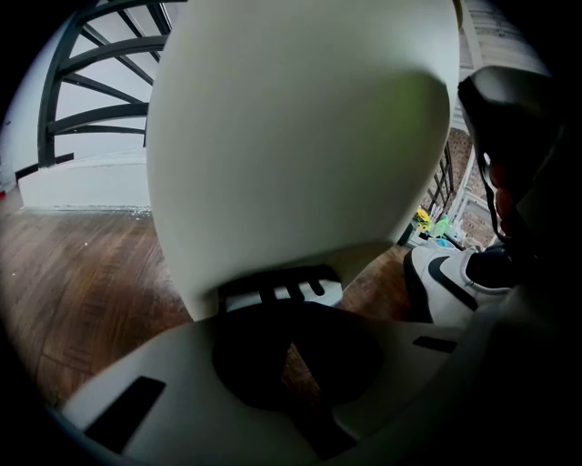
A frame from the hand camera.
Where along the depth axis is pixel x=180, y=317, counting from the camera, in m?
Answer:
0.102 meters
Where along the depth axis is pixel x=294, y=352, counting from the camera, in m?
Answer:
0.111 meters
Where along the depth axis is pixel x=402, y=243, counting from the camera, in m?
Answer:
0.499 meters
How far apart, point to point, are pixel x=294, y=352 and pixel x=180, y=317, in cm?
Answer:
11.9 centimeters
